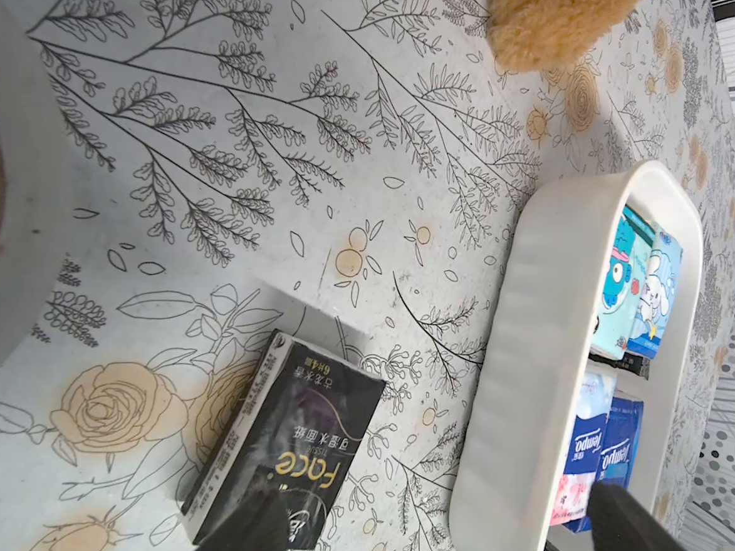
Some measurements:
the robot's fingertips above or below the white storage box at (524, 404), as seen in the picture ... Below.
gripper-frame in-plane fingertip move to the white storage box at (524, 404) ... 48 millimeters to the right; 66 millimeters down.
